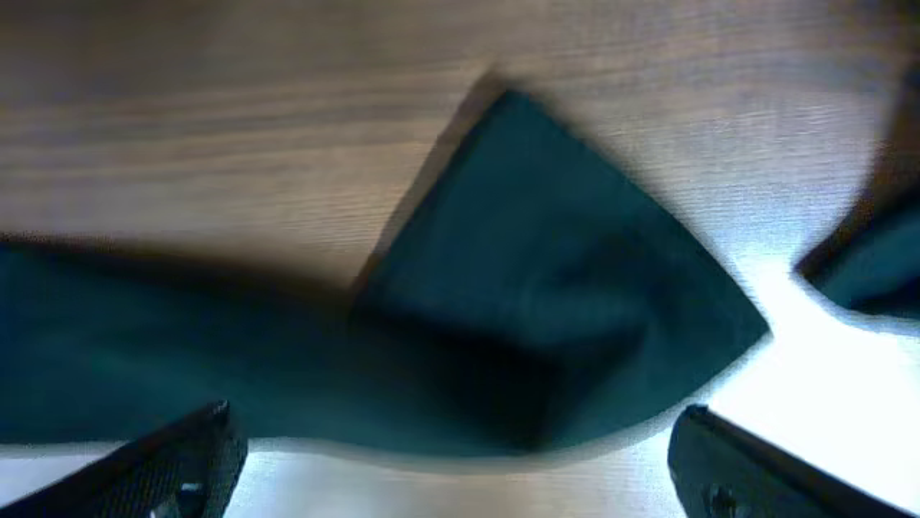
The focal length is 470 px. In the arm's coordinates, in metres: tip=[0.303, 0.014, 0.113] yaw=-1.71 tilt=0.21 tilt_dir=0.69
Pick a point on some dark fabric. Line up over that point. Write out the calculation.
Dark fabric: at (551, 314)
Spot straight below the gripper: (497, 264)
Error right in the picture ≈ 0.024 m
Error up in the picture ≈ -0.020 m
Picture right, in the arm's axes = (cos(yaw), sin(yaw)) = (cos(-1.71), sin(-1.71)) = (-0.139, -0.990)
Picture up, in the arm's axes = (-sin(yaw), cos(yaw)) = (0.990, -0.139)
Move = error right × picture right + error up × picture up = 0.024 × (-0.139, -0.990) + (-0.020) × (0.990, -0.139) = (-0.023, -0.021) m
New position = tip + move = (0.303, 0.014) + (-0.023, -0.021) = (0.280, -0.007) m
Distance to move = √((-0.023)² + (-0.021)²) = 0.031 m
Lined up before the move (within 0.02 m)? 0.031 ≥ 0.02, so no
